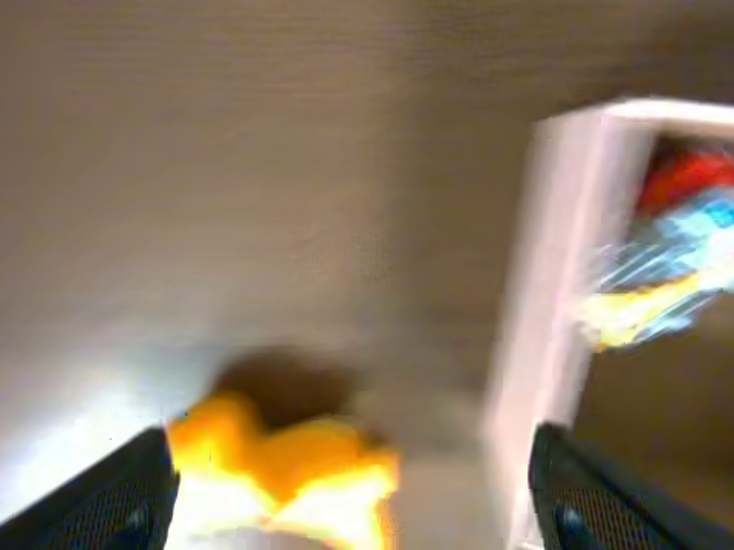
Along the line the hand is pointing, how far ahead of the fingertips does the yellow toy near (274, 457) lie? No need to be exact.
roughly 15 cm
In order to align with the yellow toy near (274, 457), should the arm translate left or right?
left
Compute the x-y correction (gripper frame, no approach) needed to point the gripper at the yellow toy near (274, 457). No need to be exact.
left: 5 cm; down: 15 cm
